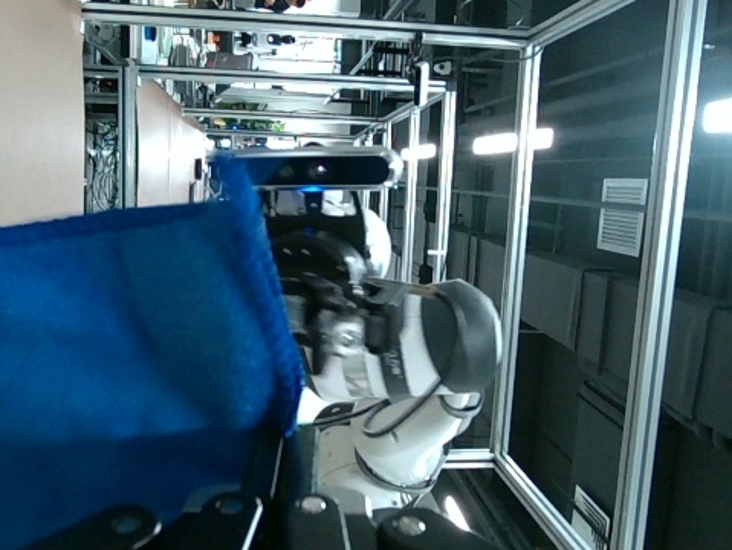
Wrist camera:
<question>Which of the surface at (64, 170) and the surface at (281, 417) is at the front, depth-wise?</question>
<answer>the surface at (281, 417)</answer>
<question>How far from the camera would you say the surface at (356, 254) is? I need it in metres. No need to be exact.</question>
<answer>about 0.32 meters</answer>
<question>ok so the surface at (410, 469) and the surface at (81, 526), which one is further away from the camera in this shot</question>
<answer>the surface at (410, 469)</answer>
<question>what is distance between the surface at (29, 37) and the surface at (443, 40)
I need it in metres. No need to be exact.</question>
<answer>about 0.92 meters</answer>
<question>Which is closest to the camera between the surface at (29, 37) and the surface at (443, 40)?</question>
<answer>the surface at (29, 37)</answer>
